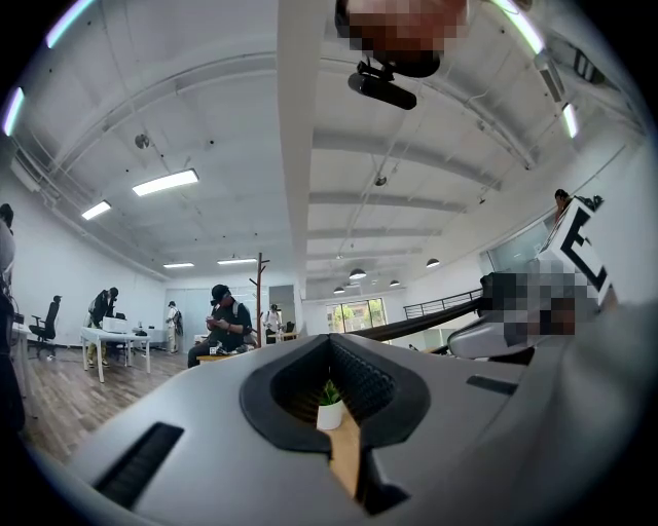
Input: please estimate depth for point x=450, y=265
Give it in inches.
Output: Roughly 212.4 inches.
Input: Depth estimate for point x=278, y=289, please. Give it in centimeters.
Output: Roughly 562.6 centimeters from the viewpoint.
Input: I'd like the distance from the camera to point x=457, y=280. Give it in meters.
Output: Approximately 5.092 meters.
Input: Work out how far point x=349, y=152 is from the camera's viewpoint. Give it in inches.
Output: Its depth is about 100.0 inches.
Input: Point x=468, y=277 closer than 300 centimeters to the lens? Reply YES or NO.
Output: NO
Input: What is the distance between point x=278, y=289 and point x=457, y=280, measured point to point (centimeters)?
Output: Approximately 698.1 centimeters.
